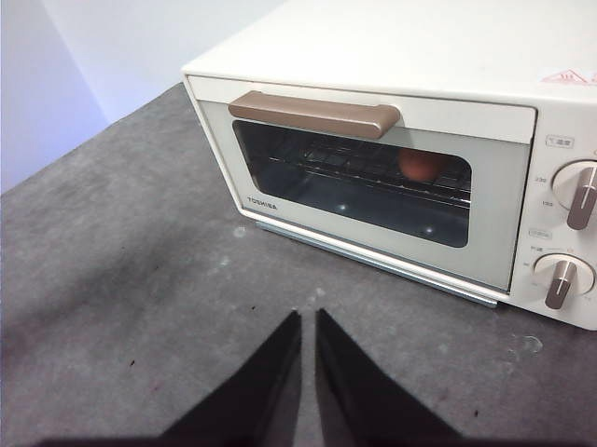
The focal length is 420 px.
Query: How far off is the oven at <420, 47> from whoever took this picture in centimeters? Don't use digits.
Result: Thirty centimetres
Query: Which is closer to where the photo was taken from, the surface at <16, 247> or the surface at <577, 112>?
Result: The surface at <577, 112>
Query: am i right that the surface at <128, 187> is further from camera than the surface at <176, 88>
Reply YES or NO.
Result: NO
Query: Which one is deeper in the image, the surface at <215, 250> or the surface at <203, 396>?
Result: The surface at <215, 250>
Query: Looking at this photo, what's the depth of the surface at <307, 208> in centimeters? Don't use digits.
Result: Forty-two centimetres
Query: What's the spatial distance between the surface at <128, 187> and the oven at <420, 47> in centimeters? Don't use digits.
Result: Forty-nine centimetres
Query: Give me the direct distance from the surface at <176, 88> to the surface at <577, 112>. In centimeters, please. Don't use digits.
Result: Eighty-four centimetres
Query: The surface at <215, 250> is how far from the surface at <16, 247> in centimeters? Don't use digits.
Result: Thirty-one centimetres
